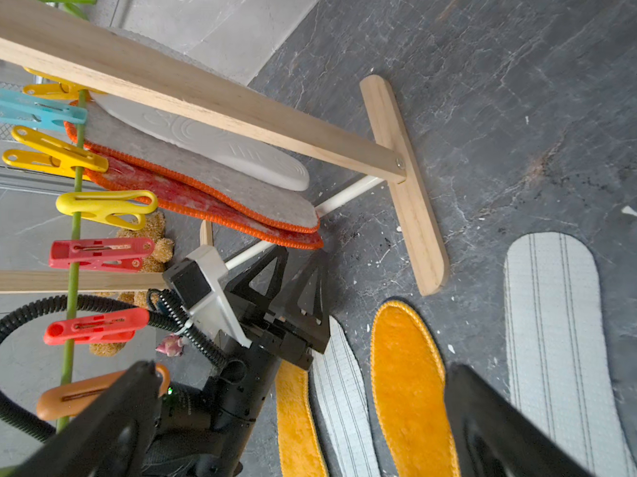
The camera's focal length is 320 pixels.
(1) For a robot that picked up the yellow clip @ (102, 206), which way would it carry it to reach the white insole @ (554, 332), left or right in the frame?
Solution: Right.
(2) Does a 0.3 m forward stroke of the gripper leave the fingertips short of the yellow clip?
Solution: Nope.
